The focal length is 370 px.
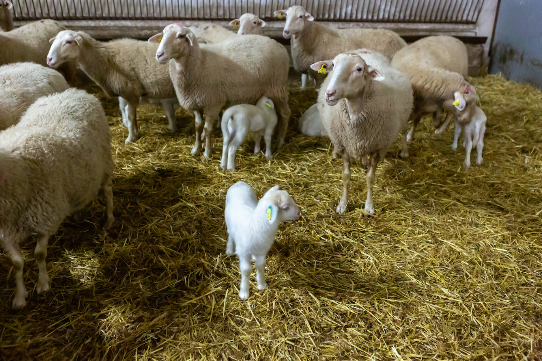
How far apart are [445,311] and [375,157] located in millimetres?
1646

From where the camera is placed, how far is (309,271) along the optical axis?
127 inches

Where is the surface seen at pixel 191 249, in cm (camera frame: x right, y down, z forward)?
(-74, 65, 345)

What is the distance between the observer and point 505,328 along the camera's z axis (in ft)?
9.11

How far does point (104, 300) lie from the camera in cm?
289

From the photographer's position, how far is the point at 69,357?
248 cm

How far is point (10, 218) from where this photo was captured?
2566 millimetres

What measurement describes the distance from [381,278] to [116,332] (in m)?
2.14

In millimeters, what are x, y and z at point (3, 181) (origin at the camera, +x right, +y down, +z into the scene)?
(-1799, 4, 2480)

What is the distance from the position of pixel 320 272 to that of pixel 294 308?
1.59 feet

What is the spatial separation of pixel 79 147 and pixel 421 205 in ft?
11.6

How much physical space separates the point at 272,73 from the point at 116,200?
2692mm

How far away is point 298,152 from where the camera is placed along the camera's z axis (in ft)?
17.3

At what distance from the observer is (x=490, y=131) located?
594 cm

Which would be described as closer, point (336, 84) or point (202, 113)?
point (336, 84)

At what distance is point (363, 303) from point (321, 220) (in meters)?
1.12

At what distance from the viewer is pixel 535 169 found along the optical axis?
489 cm

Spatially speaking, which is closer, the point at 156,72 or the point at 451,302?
the point at 451,302

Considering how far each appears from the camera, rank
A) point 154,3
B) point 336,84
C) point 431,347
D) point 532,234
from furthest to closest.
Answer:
point 154,3 → point 532,234 → point 336,84 → point 431,347

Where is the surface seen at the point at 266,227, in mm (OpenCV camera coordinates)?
(-35, 328, 2594)

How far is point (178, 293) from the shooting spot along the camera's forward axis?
299cm

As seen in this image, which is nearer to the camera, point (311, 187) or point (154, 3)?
point (311, 187)

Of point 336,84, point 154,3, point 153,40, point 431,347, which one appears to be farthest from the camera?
point 154,3
